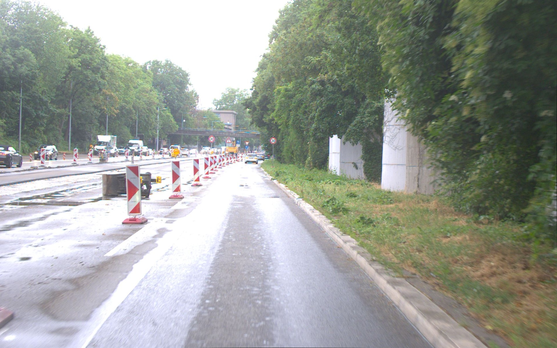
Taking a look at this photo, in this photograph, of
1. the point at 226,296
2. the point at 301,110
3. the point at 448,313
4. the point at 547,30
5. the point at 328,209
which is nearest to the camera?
the point at 547,30

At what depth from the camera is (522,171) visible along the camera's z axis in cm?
1421

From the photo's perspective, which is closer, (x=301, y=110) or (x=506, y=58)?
(x=506, y=58)

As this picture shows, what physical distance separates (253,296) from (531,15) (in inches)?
168

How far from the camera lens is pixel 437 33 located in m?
9.52

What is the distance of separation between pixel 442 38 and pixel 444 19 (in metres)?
0.38

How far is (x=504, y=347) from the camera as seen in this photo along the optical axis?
7105 mm

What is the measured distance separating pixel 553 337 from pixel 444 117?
16.3 ft

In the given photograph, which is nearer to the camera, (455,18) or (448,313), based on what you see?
(448,313)

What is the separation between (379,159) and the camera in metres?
46.3

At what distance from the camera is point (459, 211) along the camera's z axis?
24.4m

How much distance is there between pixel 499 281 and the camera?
425 inches

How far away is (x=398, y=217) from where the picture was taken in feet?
68.6

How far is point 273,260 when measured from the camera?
14.0 m

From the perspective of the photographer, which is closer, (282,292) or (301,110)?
(282,292)

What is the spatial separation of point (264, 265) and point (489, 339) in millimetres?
6234

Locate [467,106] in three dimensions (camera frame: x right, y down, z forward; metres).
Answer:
(1.91, -0.64, 9.95)

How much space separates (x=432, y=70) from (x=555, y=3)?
75.9 inches

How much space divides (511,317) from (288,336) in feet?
6.31

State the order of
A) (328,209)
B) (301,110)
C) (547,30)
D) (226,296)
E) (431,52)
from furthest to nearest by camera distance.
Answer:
1. (301,110)
2. (328,209)
3. (226,296)
4. (431,52)
5. (547,30)

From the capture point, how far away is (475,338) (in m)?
7.49

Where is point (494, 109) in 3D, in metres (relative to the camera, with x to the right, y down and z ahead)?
(1.88, -0.52, 8.56)

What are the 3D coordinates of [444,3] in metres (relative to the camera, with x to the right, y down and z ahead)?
(1.49, -1.48, 8.84)
